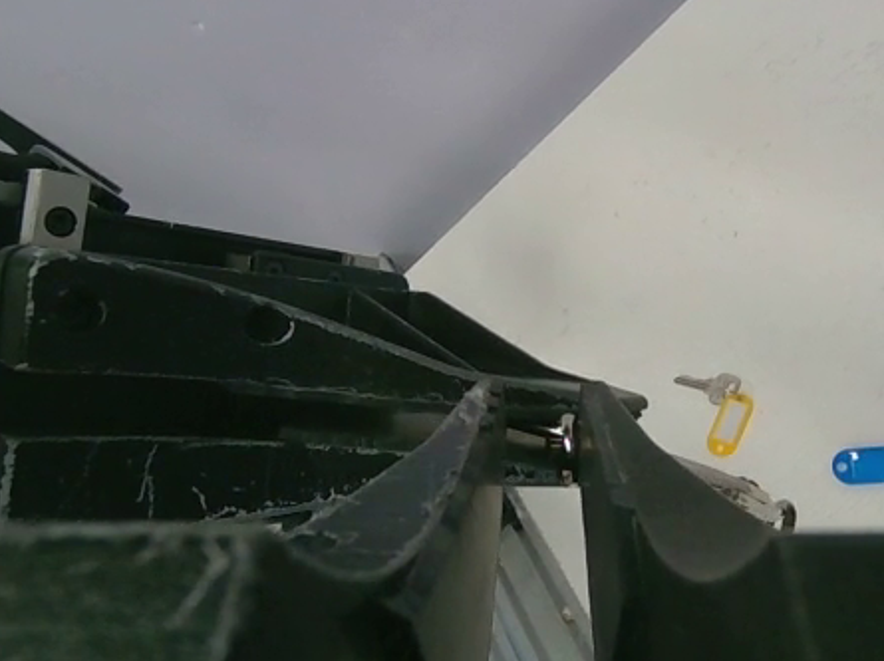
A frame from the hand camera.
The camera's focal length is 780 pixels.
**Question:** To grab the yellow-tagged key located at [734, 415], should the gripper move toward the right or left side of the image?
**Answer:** right

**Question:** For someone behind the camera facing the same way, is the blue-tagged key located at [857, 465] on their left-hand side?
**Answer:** no

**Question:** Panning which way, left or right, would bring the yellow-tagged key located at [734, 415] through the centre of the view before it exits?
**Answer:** right

